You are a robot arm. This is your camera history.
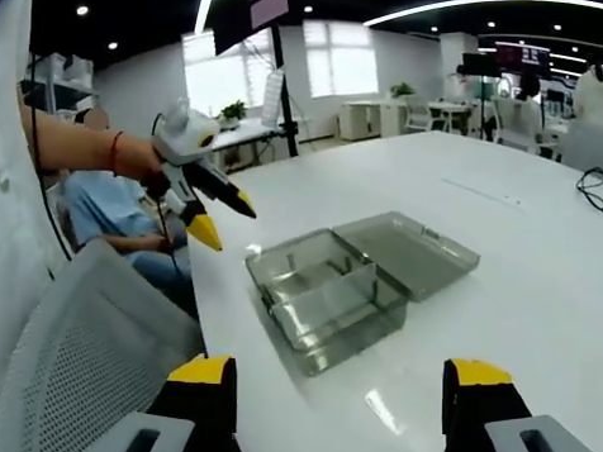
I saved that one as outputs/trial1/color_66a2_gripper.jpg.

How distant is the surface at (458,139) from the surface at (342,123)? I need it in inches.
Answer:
About 165 in.
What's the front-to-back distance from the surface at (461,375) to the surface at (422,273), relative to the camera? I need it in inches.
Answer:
The gap is 6 in.
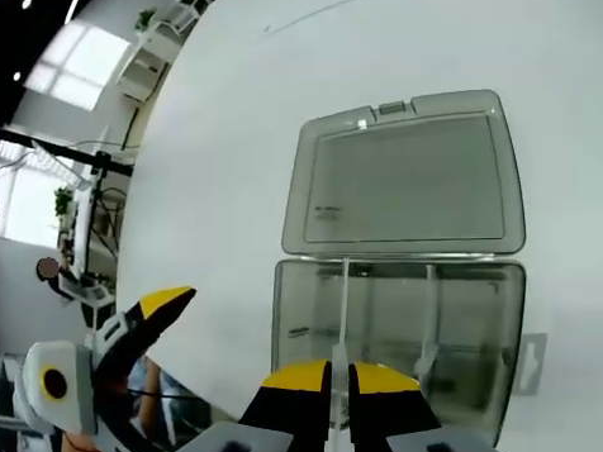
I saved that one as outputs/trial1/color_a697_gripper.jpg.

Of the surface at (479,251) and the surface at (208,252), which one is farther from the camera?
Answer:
Looks like the surface at (208,252).
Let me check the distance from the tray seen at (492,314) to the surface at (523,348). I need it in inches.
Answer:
About 2 in, straight-line.
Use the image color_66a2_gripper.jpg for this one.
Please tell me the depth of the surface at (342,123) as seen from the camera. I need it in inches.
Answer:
The surface at (342,123) sits about 191 in away.
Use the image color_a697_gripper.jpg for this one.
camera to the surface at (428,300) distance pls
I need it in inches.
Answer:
It's 6 in away.
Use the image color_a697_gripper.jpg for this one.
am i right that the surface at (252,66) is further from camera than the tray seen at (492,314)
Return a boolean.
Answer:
true
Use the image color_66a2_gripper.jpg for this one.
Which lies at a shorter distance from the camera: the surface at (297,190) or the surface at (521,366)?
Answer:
Closer: the surface at (521,366)
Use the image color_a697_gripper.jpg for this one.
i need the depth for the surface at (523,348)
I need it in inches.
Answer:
It's 4 in away.
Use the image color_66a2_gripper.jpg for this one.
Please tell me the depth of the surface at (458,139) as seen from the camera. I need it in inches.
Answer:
39 in or so.
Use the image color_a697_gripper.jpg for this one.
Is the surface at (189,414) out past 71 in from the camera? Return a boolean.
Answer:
false
